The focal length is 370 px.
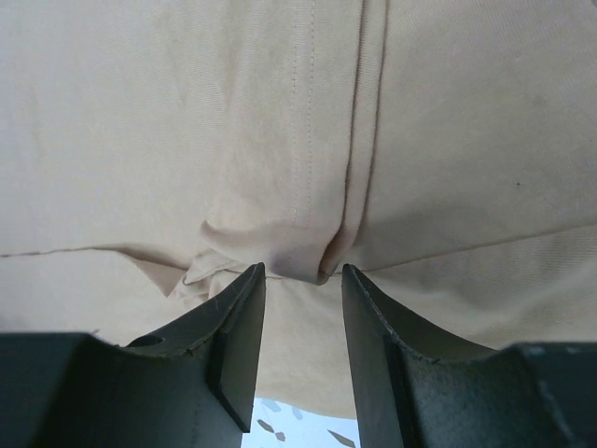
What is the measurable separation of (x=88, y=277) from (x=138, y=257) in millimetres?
74

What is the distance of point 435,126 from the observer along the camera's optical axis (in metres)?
0.129

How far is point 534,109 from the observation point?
0.114 metres

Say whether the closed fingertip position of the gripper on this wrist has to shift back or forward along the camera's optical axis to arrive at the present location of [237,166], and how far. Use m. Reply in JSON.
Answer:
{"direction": "forward", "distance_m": 0.021}

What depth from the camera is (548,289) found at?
0.441 feet

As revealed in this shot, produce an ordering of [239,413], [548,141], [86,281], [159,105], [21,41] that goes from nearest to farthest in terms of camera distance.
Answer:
1. [239,413]
2. [548,141]
3. [159,105]
4. [21,41]
5. [86,281]

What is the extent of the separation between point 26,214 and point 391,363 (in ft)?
1.071

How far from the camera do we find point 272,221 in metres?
0.172

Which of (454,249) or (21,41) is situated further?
(21,41)

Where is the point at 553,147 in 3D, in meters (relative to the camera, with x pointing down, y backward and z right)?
(-0.026, -0.116, 0.079)

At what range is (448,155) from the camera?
0.430ft

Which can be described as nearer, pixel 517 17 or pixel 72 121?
pixel 517 17

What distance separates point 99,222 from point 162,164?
85 millimetres

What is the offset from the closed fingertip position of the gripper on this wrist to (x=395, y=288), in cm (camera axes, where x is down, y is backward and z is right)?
(0.8, -1.4, 4.1)

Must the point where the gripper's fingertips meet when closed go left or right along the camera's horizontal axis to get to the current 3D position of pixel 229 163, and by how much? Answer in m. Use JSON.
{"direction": "left", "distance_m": 0.035}

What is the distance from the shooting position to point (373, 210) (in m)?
0.153

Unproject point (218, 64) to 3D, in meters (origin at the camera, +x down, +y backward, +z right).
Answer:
(-0.071, -0.157, -0.038)

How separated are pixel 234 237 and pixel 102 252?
13.2 centimetres

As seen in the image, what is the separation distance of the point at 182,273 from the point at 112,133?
9.0cm

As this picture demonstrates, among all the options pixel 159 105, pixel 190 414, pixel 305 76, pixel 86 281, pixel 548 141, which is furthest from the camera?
pixel 86 281

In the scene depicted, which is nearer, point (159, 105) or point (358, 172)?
point (358, 172)

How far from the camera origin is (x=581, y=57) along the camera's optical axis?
0.104 metres

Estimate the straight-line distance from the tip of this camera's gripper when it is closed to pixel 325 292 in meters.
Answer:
0.035

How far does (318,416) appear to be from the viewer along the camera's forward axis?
227mm

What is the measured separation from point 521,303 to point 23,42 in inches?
11.28

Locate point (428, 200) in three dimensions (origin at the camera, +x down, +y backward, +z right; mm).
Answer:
(-11, -141, 47)

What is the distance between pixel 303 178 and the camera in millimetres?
157
